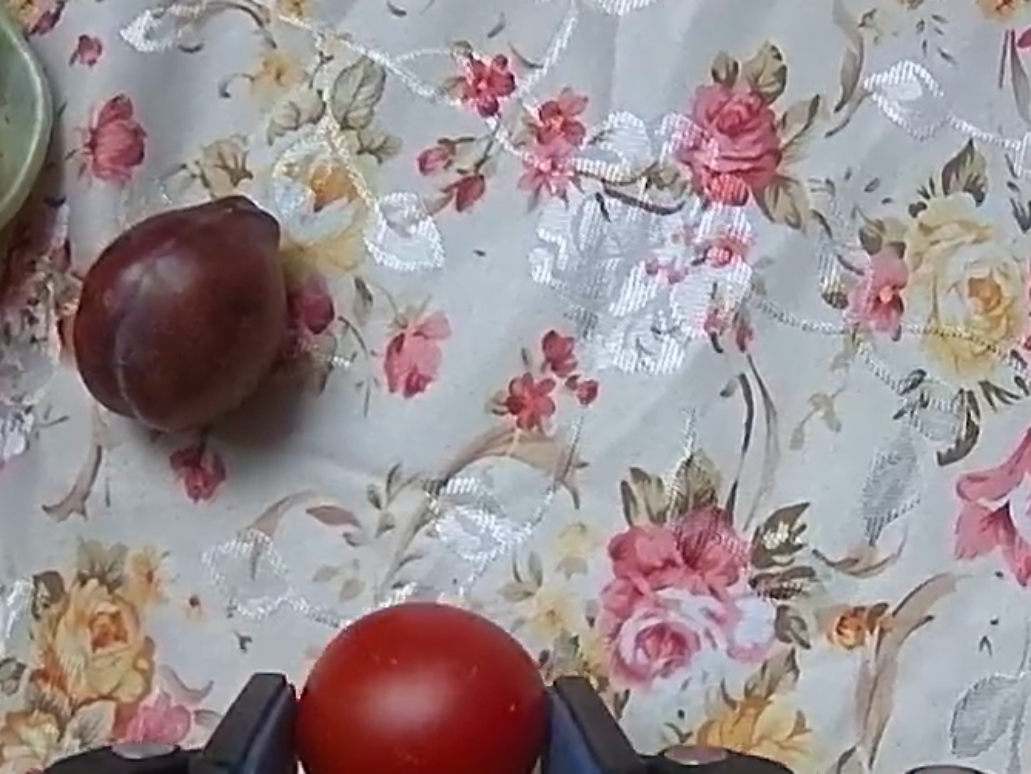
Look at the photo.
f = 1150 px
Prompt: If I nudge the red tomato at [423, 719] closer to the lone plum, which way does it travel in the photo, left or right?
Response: left

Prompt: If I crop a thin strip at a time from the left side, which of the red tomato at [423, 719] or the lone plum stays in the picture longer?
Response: the red tomato

